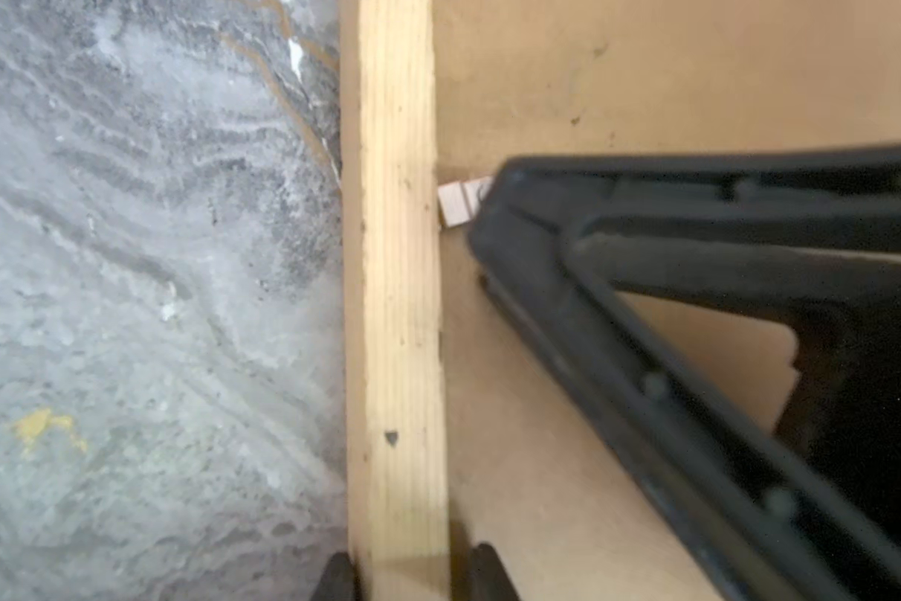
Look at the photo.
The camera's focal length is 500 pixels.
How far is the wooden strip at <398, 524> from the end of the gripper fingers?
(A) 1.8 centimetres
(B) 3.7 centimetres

A

